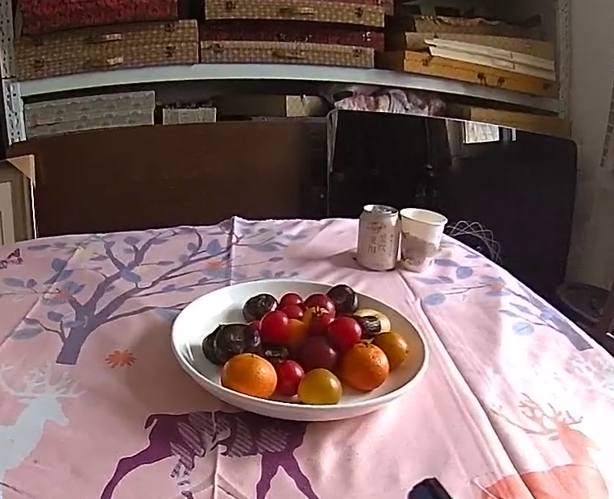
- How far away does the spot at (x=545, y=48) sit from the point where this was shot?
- The spot at (x=545, y=48) has a depth from the camera of 1.629m.
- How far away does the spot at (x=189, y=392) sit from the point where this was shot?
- The spot at (x=189, y=392) has a depth from the camera of 0.437m.
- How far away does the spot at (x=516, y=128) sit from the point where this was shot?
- The spot at (x=516, y=128) has a depth from the camera of 1.600m.
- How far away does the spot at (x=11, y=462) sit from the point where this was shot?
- The spot at (x=11, y=462) has a depth from the camera of 0.318m.
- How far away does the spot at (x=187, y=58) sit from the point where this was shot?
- The spot at (x=187, y=58) has a depth from the camera of 1.348m.
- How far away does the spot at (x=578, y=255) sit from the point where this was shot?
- The spot at (x=578, y=255) has a depth from the camera of 1.727m.
